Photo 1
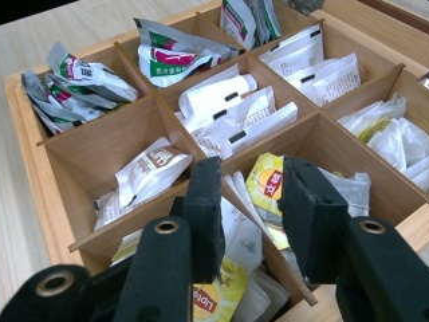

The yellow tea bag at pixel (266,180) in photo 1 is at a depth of 14.8 centimetres.
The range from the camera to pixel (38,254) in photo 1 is 20.4 centimetres.
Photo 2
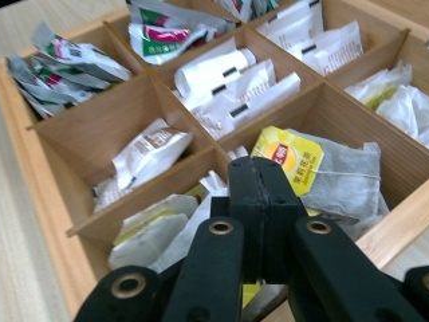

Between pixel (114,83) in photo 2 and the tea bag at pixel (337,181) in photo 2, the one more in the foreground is the tea bag at pixel (337,181) in photo 2.
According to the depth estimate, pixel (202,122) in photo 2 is 15.9 centimetres from the camera.
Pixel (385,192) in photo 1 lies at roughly 14.0 centimetres from the camera.
